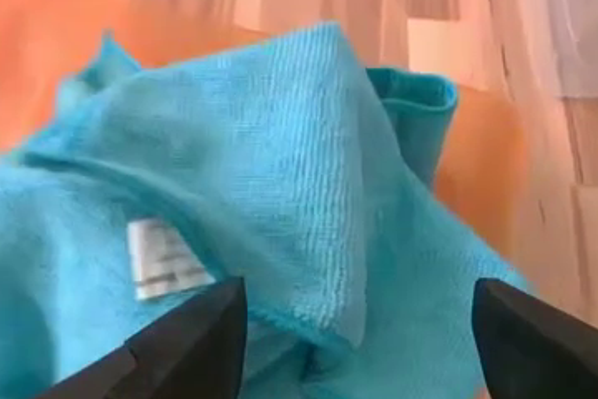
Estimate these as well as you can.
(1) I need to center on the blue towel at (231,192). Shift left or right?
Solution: Left.
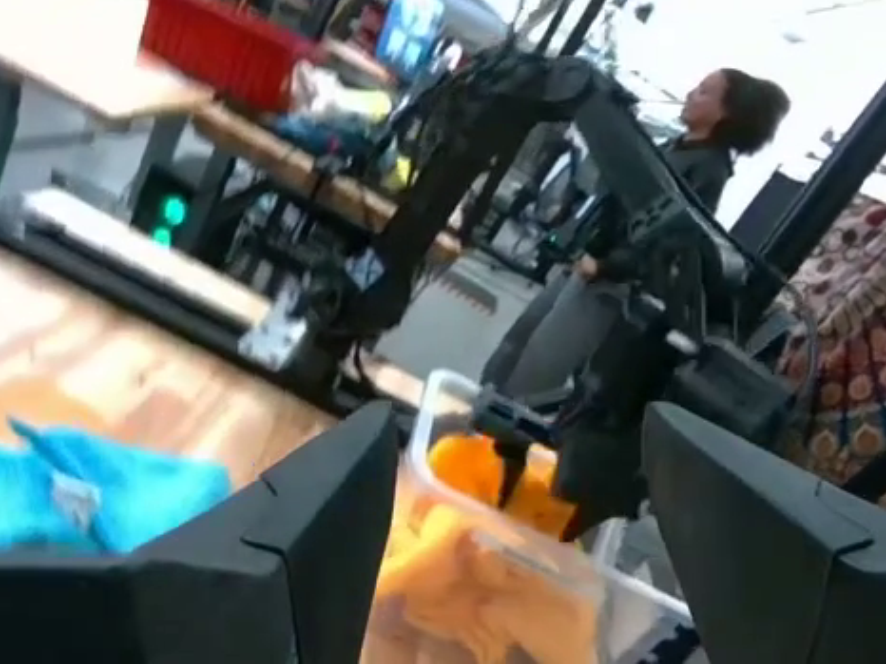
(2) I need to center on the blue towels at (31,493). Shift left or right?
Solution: Left.
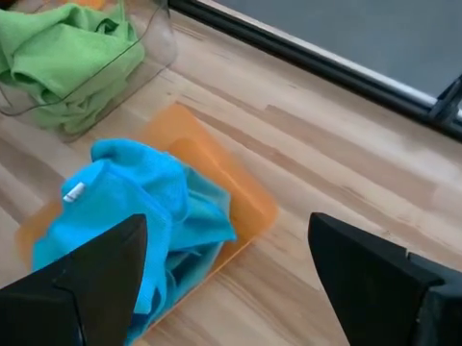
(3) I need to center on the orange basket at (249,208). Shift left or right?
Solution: Right.
